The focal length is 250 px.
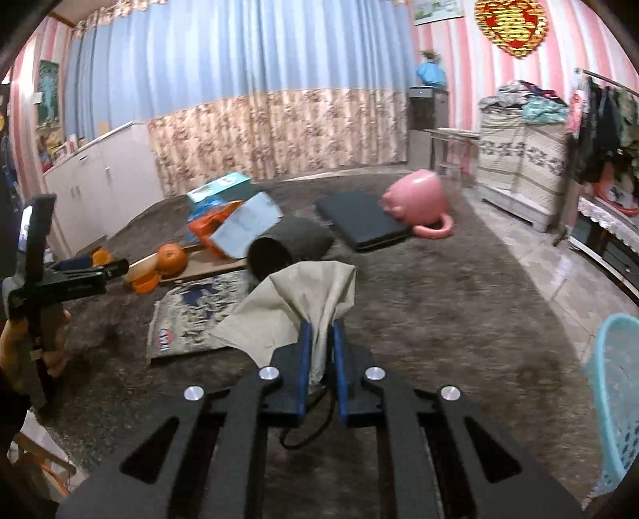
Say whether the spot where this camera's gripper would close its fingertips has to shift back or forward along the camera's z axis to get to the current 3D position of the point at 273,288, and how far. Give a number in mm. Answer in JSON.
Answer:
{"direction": "forward", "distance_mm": 25}

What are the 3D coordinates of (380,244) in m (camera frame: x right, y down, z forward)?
(0.072, -0.020, 0.289)

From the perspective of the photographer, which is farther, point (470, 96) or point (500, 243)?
point (470, 96)

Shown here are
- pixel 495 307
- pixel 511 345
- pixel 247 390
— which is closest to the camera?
pixel 247 390

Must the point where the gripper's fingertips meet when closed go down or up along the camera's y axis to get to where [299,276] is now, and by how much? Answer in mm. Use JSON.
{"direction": "up", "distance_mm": 28}

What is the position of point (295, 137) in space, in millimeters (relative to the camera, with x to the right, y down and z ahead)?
(-257, -1277, 2287)

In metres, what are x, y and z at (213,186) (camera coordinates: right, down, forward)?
(-0.201, -0.143, 0.420)

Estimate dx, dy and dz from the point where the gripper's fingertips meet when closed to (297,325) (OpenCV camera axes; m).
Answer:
(-0.014, -0.001, 0.007)

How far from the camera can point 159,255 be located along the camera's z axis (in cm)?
27.2

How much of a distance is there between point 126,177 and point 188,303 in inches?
73.18

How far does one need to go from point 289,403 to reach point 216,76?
2.551 m

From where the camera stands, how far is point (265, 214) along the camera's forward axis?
1.157ft

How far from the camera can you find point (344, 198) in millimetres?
393

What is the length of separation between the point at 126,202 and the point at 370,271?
1.995 meters

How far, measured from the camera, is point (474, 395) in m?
0.127

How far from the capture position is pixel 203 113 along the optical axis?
180.2 centimetres

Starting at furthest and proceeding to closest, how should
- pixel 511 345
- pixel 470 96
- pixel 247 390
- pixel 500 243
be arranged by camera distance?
pixel 470 96 → pixel 500 243 → pixel 511 345 → pixel 247 390

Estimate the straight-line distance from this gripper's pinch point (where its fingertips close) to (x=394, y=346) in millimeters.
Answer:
75

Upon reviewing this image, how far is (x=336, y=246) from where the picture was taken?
0.300 metres

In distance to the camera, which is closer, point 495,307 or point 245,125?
point 495,307

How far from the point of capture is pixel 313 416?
133mm

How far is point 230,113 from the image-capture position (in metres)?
1.900

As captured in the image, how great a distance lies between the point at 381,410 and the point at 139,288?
12.20 inches

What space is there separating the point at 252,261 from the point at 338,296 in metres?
0.124

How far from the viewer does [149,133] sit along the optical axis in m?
1.665

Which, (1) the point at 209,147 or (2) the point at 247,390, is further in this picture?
(1) the point at 209,147

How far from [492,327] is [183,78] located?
2.620m
